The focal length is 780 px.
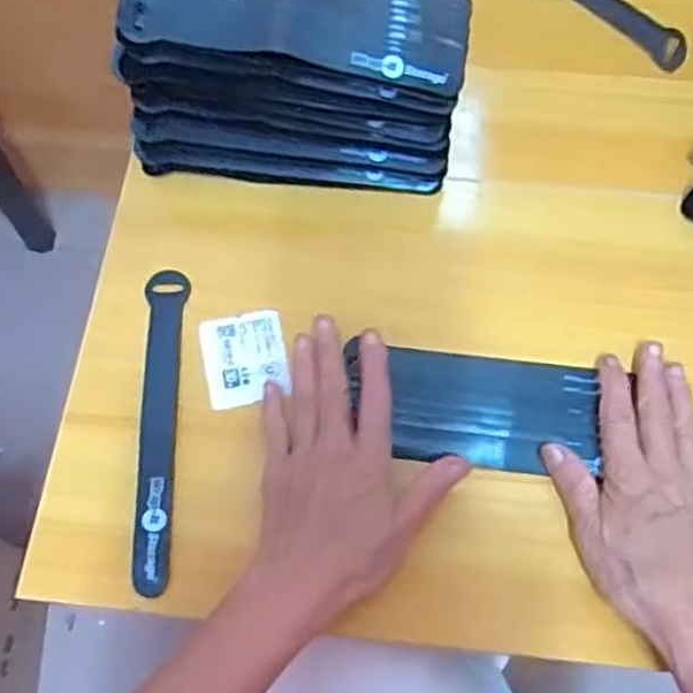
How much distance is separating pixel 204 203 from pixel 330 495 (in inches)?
8.89

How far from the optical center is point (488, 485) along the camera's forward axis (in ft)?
1.431

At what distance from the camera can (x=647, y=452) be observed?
0.422 metres

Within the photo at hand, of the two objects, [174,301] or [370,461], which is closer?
[370,461]

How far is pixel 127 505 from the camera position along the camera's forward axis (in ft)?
1.401

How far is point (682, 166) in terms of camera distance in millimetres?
547

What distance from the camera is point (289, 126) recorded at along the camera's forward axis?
0.502 m

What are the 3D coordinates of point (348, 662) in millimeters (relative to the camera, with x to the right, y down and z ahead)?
(1, 170, 406)

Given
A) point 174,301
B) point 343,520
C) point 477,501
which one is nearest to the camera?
point 343,520

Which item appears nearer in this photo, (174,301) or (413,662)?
(413,662)

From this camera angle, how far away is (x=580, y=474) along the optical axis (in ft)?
1.379

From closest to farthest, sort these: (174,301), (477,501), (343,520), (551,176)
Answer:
1. (343,520)
2. (477,501)
3. (174,301)
4. (551,176)

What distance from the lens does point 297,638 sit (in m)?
0.354

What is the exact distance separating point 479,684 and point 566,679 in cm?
47.0

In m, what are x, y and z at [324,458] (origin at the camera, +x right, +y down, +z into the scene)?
(-0.012, 0.062, 0.418)

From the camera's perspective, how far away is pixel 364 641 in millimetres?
404

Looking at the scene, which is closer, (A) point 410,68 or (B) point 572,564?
(B) point 572,564

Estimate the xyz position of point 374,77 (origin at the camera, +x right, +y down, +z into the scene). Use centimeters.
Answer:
(1.7, -15.7, 46.9)

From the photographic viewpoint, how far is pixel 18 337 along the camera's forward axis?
1091 mm

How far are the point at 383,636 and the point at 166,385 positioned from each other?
7.55 inches

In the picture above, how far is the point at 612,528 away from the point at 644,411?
0.077 meters

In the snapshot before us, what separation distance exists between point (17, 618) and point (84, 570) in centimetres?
47.3

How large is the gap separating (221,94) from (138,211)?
0.092 meters
